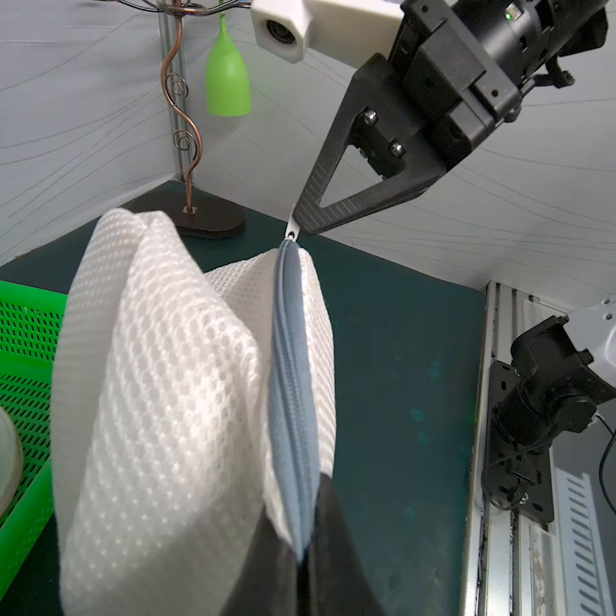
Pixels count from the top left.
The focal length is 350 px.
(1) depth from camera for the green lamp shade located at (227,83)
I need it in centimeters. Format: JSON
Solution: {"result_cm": 60}
